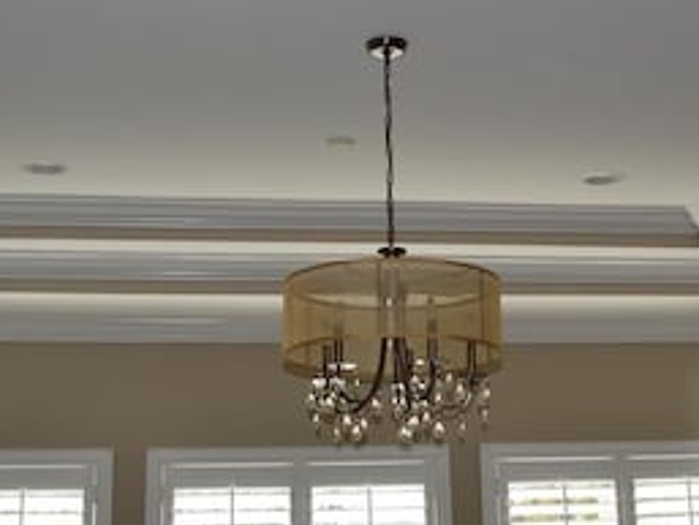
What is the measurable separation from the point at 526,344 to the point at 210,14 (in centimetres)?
335

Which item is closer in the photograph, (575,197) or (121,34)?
(121,34)

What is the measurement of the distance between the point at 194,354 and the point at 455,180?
69.1 inches

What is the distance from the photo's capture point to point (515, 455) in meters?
6.95

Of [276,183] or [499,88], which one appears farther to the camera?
[276,183]

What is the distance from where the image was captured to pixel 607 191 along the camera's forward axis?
5.88 metres

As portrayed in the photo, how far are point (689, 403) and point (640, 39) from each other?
10.5ft

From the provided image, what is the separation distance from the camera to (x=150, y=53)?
439cm

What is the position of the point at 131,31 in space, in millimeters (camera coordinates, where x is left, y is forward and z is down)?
(612, 4234, -652)

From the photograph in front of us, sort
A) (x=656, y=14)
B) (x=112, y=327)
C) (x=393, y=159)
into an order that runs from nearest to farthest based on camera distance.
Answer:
(x=656, y=14)
(x=393, y=159)
(x=112, y=327)

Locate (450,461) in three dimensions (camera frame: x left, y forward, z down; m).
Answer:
(-0.46, 6.87, 0.90)

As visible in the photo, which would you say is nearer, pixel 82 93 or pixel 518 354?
pixel 82 93

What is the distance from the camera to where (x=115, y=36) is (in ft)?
14.0

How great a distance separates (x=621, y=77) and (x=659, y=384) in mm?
2839

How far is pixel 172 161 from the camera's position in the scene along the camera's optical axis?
5403 mm

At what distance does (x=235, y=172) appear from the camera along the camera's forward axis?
5537 millimetres

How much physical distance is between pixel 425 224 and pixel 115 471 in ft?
5.89

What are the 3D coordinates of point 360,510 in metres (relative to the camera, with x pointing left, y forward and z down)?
(-0.05, 6.75, 1.09)

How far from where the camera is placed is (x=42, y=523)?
21.6 ft

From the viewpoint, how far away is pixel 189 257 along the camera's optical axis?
6.27 m

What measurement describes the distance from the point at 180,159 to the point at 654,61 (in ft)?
5.82

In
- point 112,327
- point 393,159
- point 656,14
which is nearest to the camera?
point 656,14

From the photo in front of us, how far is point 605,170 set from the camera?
5584mm
